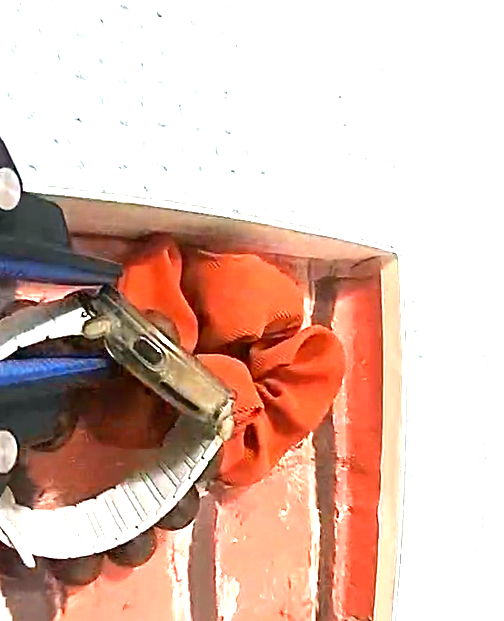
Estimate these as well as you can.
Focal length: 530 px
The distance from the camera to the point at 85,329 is 10.4 cm.
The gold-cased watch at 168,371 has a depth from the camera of 10.9 cm.
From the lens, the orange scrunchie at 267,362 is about 19.5 cm away.
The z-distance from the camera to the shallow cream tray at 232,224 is 18.0 cm.
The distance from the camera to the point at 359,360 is 26.3 cm.
